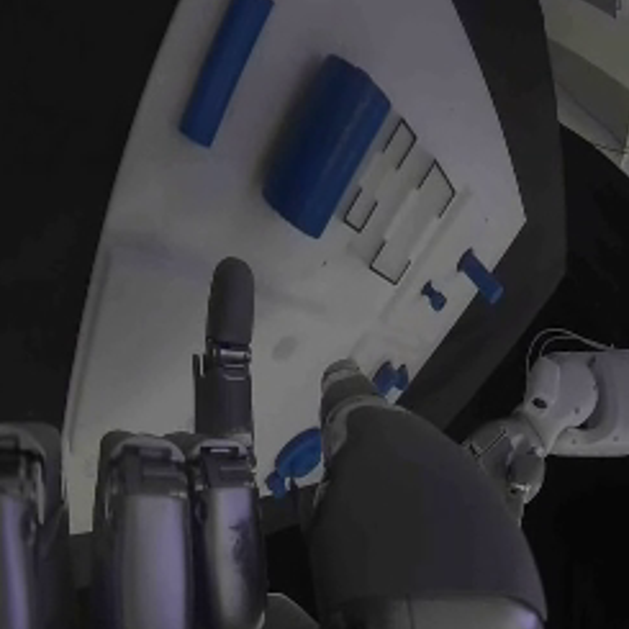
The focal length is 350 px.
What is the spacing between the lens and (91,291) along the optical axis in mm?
135

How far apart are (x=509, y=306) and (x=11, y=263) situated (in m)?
0.58

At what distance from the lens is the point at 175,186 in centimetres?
13.8

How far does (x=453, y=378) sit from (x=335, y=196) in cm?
44.7

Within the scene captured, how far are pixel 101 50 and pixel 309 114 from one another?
0.08 meters

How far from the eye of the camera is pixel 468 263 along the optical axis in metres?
0.30

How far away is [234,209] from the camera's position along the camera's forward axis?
0.532 feet

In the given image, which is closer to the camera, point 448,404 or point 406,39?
point 406,39

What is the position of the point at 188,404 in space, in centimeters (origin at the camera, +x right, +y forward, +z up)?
(-7.6, 19.5, -4.2)

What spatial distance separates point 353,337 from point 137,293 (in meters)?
0.18

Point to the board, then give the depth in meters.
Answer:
(165, 299), 0.149 meters

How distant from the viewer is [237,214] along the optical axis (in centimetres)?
16.4

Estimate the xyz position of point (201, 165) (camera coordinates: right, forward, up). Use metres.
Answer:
(-0.046, 0.140, 0.053)

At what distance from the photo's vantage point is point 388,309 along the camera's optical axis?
29.2 centimetres

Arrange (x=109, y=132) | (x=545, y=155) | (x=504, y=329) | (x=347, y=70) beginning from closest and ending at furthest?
(x=109, y=132) → (x=347, y=70) → (x=545, y=155) → (x=504, y=329)

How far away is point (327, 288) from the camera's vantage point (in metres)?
0.23

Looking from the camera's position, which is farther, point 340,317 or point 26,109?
point 340,317

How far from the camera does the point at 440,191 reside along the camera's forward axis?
213 mm
